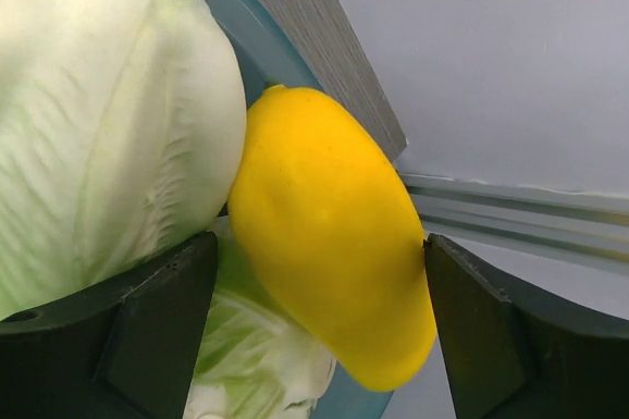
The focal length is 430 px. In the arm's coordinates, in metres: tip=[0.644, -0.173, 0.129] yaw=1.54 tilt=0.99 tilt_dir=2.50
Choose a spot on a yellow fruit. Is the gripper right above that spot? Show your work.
Yellow fruit: pixel (327, 224)
Going straight down, the gripper lands at: (316, 245)
Gap right in the picture ≈ -0.010 m (measured in the arm's xy plane; from this camera angle, the point appears right of the landing spot)
Gap up in the picture ≈ 0.012 m
Picture right, in the arm's axes = (cos(yaw), sin(yaw)) = (cos(1.54), sin(1.54)) = (0.031, 1.000)
Picture up, in the arm's axes = (-sin(yaw), cos(yaw)) = (-1.000, 0.031)
Move = gap right * picture right + gap up * picture up = -0.010 * (0.031, 1.000) + 0.012 * (-1.000, 0.031) = (-0.012, -0.010) m
Goal = tip + move = (0.644, -0.173) + (-0.012, -0.010) = (0.632, -0.183) m
Length of the move = sqrt((-0.012)^2 + (-0.010)^2) = 0.016 m
Lined up (within 0.02 m)? 0.016 < 0.02, so yes
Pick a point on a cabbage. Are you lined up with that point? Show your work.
Cabbage: pixel (263, 371)
Going straight down, the gripper lands at: (316, 245)
Gap right in the picture ≈ -0.009 m
Gap up in the picture ≈ -0.052 m
Picture right, in the arm's axes = (cos(yaw), sin(yaw)) = (cos(1.54), sin(1.54)) = (0.031, 1.000)
Picture up, in the arm's axes = (-sin(yaw), cos(yaw)) = (-1.000, 0.031)
Move = gap right * picture right + gap up * picture up = -0.009 * (0.031, 1.000) + (-0.052) * (-1.000, 0.031) = (0.052, -0.011) m
Goal = tip + move = (0.644, -0.173) + (0.052, -0.011) = (0.696, -0.184) m
Length of the move = sqrt(0.052^2 + (-0.011)^2) = 0.053 m
Lined up (within 0.02 m)? 0.053 >= 0.02, so no
